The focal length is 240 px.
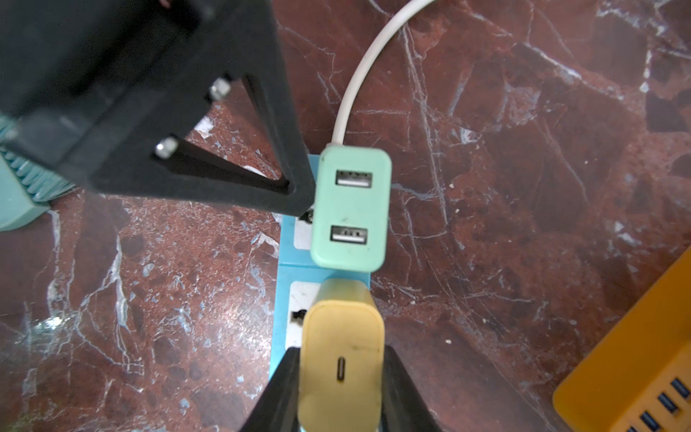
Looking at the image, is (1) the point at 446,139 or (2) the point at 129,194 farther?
(1) the point at 446,139

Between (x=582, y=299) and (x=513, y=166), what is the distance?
88 millimetres

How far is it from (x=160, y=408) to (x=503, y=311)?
8.76 inches

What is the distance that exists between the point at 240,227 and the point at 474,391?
175 millimetres

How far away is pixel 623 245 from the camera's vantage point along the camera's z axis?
153 millimetres

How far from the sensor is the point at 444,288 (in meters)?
0.154

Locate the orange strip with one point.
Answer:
[636, 382]

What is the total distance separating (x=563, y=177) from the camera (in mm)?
157

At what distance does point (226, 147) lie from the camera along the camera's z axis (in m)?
0.164

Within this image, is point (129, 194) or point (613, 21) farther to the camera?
point (613, 21)

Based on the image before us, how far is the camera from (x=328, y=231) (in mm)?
82

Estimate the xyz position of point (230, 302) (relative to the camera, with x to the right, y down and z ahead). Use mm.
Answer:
(-69, 51, 156)

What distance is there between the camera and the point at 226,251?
0.522 feet

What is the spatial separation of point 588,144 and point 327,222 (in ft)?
0.623

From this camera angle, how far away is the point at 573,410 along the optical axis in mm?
134

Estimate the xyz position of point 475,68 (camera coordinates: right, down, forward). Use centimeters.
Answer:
(9.4, -9.4, 16.4)

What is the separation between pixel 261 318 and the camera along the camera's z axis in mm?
155

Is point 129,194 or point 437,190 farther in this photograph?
point 437,190

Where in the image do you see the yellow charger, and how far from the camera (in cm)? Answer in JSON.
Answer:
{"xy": [343, 359], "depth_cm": 8.0}
